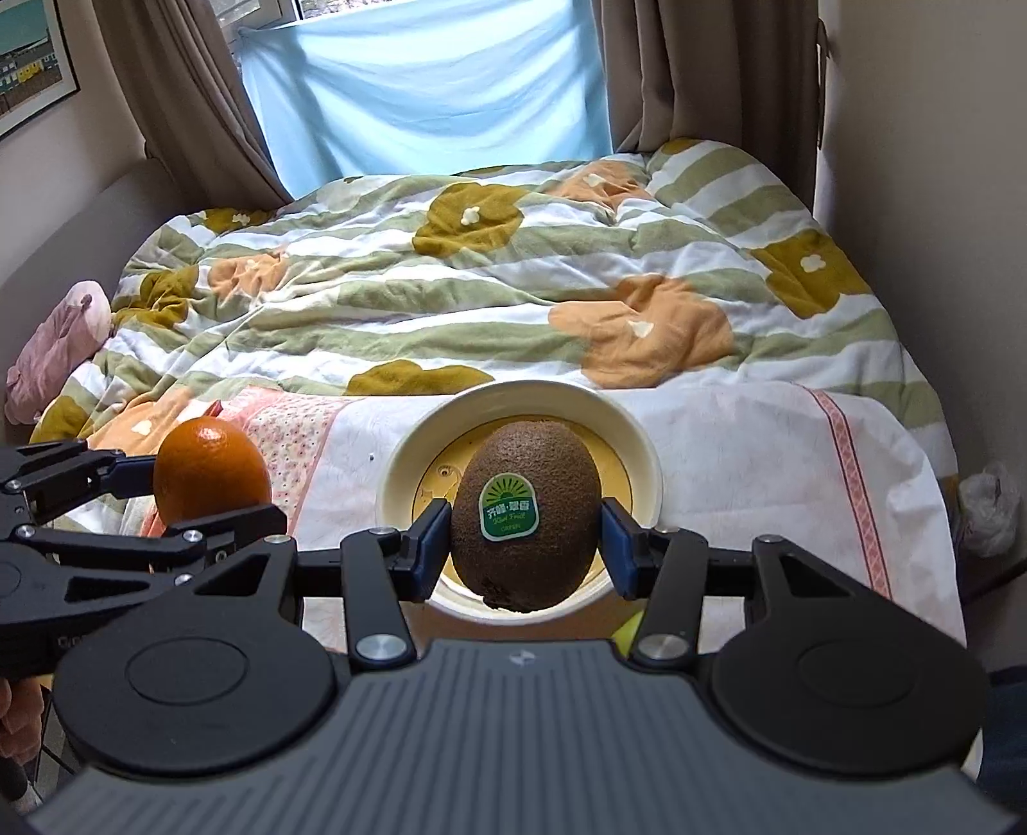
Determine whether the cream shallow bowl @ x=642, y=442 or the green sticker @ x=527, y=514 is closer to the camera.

the green sticker

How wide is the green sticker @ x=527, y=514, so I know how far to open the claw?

about 1.6 cm

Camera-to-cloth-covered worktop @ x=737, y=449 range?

about 35.0 cm

